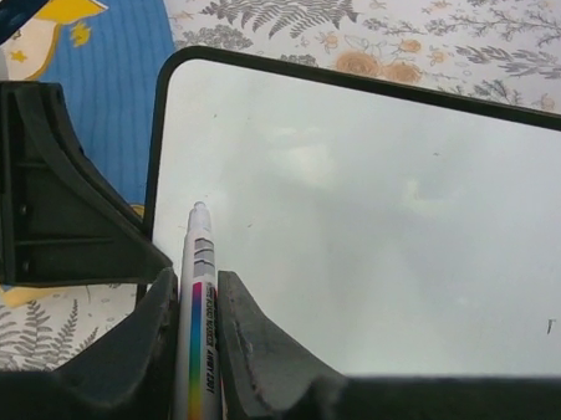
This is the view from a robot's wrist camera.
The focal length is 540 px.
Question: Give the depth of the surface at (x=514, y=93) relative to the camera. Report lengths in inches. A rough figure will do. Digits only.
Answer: 20

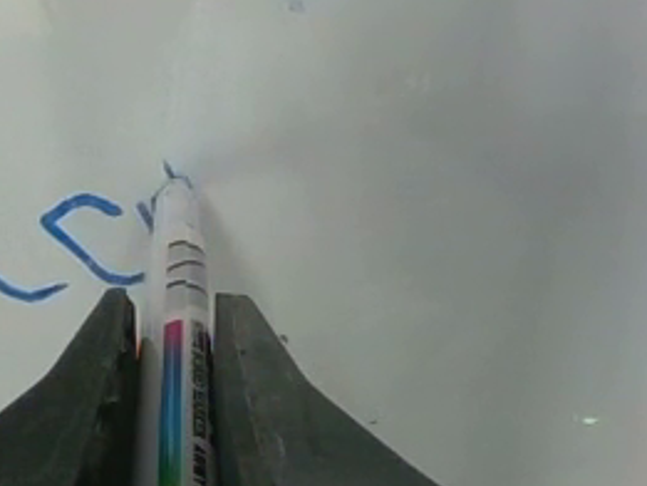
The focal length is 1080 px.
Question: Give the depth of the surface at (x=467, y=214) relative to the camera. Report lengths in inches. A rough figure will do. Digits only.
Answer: 9

